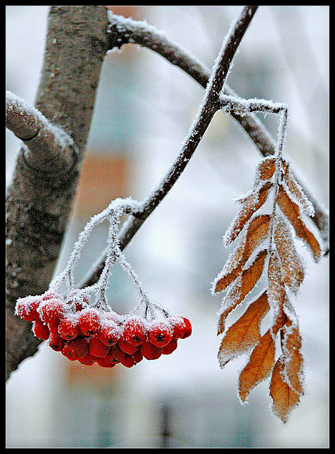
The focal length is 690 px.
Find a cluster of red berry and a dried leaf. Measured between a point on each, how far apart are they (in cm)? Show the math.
Cluster of red berry: at (100, 331), depth ≈ 30.6 cm
Dried leaf: at (292, 351), depth ≈ 28.3 cm
Difference in the image plane ≈ 8.1 cm
Depth difference = 30.6 - 28.3 = 2.3 cm
Distance = √(difference in the image plane² + depth difference²) = √(8.1² + 2.3²) = 8.4 cm
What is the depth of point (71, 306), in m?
0.31
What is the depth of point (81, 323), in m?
0.30
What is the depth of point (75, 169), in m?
0.40
